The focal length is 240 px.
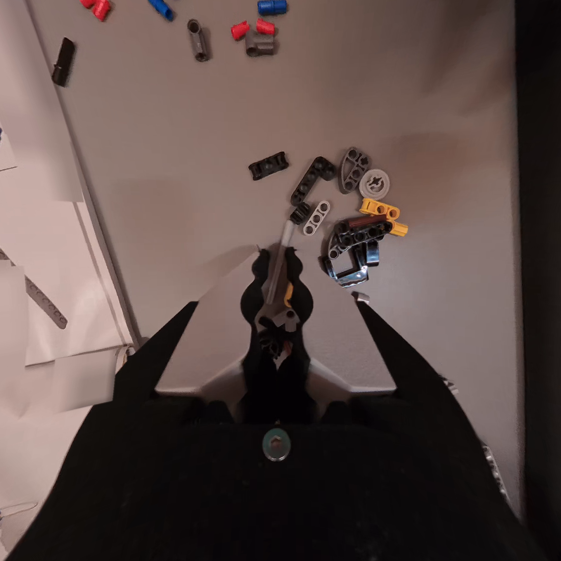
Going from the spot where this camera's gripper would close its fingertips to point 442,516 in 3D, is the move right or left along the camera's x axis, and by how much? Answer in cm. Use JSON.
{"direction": "right", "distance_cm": 2.8}

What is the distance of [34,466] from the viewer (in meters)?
0.155

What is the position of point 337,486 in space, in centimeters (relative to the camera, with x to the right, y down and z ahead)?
(1.1, 3.8, 4.4)

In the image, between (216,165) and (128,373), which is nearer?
(128,373)

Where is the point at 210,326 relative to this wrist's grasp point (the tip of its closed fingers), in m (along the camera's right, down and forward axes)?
(-0.025, 0.031, -0.069)

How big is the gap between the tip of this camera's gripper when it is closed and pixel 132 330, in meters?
0.109

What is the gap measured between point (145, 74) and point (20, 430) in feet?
0.743

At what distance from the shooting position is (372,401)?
6.2 cm

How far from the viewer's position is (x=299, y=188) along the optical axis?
0.140 meters

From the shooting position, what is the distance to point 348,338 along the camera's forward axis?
0.080m

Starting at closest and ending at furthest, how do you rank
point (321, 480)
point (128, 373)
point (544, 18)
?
point (321, 480) < point (128, 373) < point (544, 18)

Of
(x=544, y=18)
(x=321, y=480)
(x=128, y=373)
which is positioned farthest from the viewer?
(x=544, y=18)

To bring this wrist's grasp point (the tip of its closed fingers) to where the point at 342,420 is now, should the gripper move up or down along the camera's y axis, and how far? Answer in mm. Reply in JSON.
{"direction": "down", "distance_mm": 48}

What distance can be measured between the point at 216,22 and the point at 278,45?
37 millimetres

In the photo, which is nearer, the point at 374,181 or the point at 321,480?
the point at 321,480

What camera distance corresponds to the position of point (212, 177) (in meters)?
0.145

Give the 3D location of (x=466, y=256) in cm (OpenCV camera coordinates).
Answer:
(12.3, -1.6, 15.6)

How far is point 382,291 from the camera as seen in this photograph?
0.519 feet

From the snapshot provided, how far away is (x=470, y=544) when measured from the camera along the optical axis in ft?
0.124

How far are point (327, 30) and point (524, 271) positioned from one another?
19.3cm

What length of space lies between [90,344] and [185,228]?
98 mm

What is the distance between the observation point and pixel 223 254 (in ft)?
0.499

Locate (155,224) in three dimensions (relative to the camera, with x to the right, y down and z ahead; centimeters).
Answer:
(-7.9, -3.5, 14.8)

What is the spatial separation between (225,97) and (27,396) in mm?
217

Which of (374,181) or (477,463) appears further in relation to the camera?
(374,181)

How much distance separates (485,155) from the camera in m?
0.147

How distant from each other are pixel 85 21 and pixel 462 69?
0.713 feet
